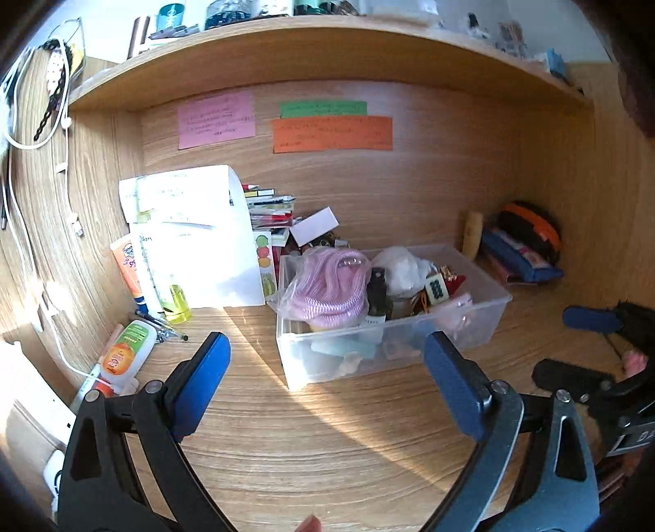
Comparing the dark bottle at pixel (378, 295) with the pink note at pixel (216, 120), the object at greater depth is the pink note.
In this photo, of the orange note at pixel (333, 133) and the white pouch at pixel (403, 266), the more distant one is the orange note.
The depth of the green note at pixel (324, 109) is 0.37 m.
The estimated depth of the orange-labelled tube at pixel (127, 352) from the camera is 0.23 m.
